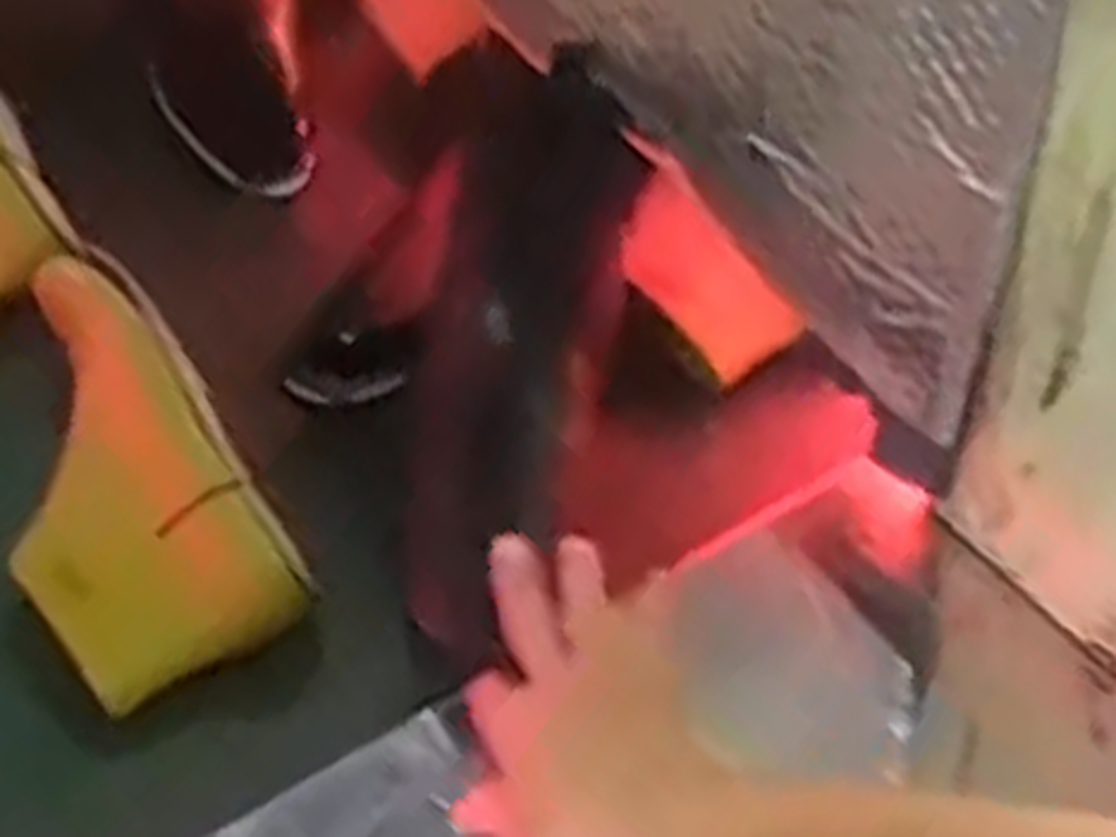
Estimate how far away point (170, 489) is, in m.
0.83
